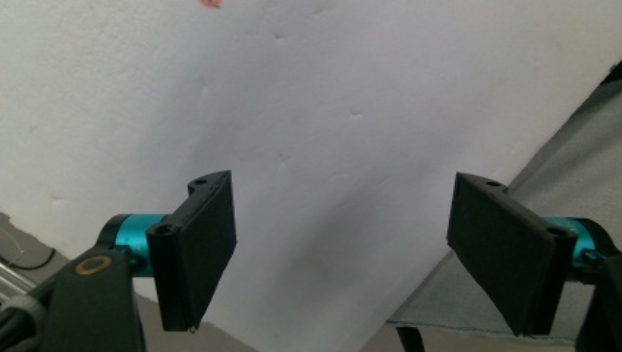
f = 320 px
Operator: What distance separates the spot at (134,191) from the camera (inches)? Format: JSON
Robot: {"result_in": 5.6}
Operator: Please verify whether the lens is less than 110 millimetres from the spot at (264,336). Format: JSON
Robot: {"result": false}
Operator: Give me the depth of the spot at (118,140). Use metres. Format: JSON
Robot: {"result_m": 0.138}
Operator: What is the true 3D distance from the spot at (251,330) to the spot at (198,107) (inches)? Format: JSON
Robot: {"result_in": 4.3}
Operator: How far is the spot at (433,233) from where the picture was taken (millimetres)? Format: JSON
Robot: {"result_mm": 143}
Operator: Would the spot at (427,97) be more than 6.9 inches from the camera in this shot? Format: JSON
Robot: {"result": false}
